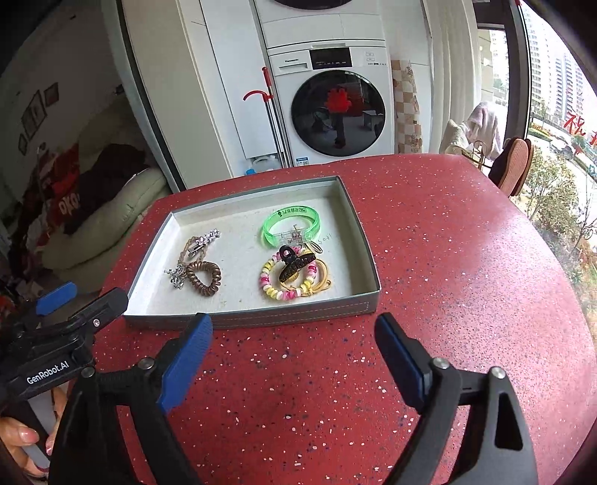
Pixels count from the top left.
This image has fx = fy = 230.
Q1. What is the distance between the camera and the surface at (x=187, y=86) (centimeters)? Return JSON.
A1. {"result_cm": 67.0}

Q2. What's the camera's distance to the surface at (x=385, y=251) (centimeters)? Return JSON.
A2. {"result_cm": 25.6}

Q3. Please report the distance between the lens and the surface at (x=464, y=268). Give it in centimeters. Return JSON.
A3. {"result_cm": 21.2}

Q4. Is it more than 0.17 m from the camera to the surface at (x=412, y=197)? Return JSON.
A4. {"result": true}

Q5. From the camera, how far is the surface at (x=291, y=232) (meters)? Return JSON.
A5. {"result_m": 0.273}

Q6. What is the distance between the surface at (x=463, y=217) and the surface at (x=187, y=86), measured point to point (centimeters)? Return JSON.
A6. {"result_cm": 100.3}

